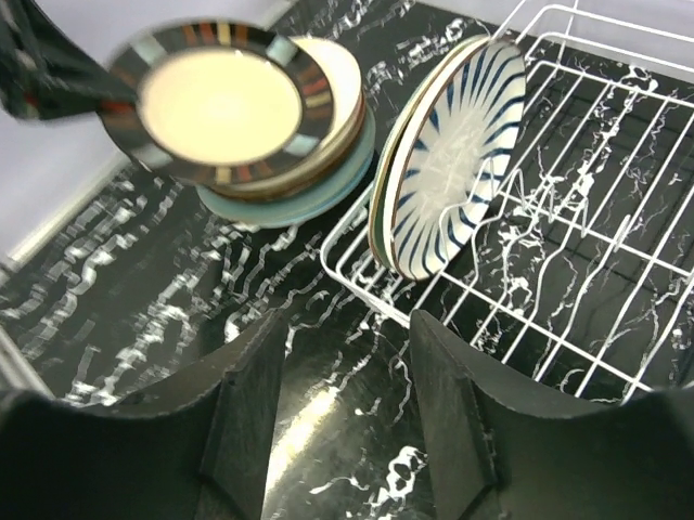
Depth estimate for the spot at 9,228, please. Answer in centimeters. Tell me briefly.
The spot at 9,228 is at a depth of 58.4 cm.
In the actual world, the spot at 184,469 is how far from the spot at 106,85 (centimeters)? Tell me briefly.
The estimated distance from the spot at 106,85 to the spot at 184,469 is 42.0 cm.
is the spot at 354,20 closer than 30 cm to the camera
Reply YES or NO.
NO
